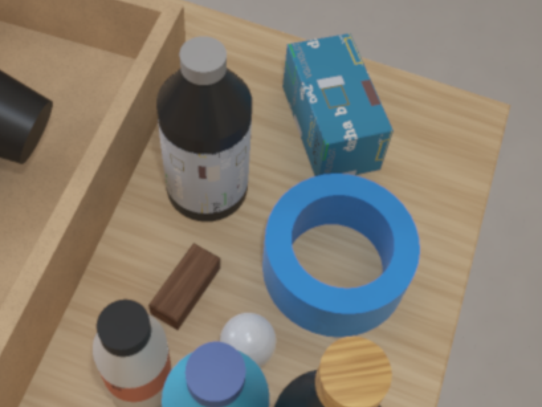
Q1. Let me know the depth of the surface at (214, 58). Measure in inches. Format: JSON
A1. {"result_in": 18.6}

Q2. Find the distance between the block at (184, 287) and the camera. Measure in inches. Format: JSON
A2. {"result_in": 21.7}

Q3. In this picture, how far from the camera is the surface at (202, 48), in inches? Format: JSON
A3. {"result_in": 18.8}

